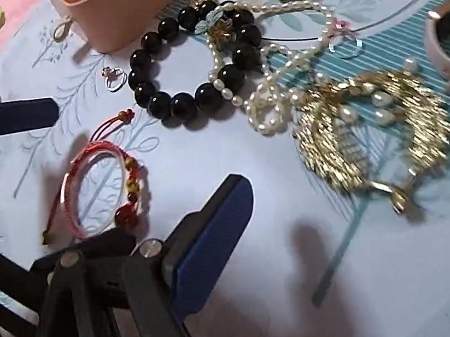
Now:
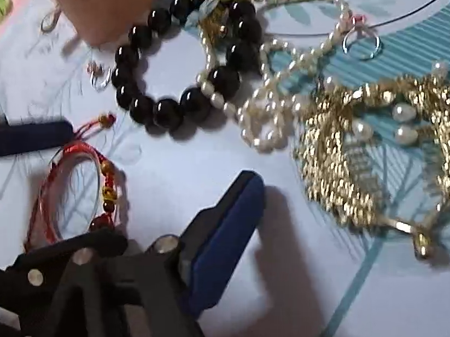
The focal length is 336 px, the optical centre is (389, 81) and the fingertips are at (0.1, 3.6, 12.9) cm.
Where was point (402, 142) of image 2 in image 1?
[381, 123]
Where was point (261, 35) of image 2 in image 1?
[261, 40]
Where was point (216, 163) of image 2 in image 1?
[228, 147]
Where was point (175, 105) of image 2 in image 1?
[190, 99]
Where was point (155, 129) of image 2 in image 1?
[171, 121]
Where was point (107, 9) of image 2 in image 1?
[116, 20]
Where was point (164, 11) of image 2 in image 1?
[173, 21]
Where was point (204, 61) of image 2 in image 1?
[211, 63]
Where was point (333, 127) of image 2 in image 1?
[324, 112]
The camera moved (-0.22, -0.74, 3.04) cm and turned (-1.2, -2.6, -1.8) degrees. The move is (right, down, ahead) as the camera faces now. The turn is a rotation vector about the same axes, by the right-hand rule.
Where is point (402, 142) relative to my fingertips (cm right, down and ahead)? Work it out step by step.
Match in image 1: (381, 123)
Lens distortion: small
Without the rotation = (381, 123) rotated by (1.2, 2.6, 1.8) degrees = (395, 116)
Parallax in y = 116 - 142 = -26 px
Pixels from centre = 116 - 81 = 35 px
Depth = (focal length · move down - pixels from centre · move ahead) / parallax = (336 · (-0.74) - 35 · 3.04) / (-26) = (-248.64 - 106.4) / (-26) = -355.04 / (-26) = 13.7 cm
Right of the camera = (x - centre x) · depth / focal length = (402 - 389) · 13.7 / 336 = 0.5 cm
Down from the camera = (y - centre y) · depth / focal length = (142 - 81) · 13.7 / 336 = 2.5 cm
Offset = (right, down, depth) - fingertips = (0.5, 2.5, 13.7) - (0.1, 3.6, 12.9) = (0.4, -1.1, 0.8) cm
Between the fingers? maybe
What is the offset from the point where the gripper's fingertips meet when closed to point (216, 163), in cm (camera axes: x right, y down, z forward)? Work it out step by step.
Match in image 1: (228, 147)
Lens distortion: too large to triangulate
Depth ≈ 12.2 cm
Right of the camera ≈ -7.1 cm
Down from the camera ≈ 3.4 cm
Offset = (right, down, depth) - fingertips = (-7.1, 3.4, 12.2) - (0.1, 3.6, 12.9) = (-7.2, -0.2, -0.7) cm
Between the fingers? no
